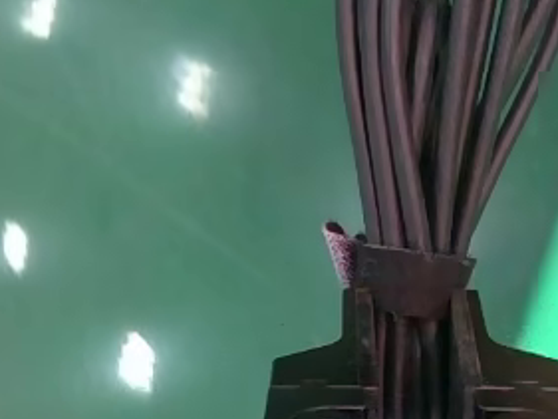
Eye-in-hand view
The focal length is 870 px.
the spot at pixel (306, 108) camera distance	0.58 metres
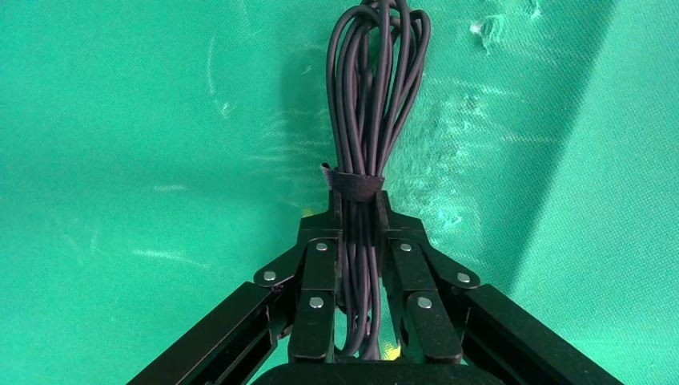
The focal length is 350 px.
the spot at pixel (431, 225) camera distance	0.18 metres
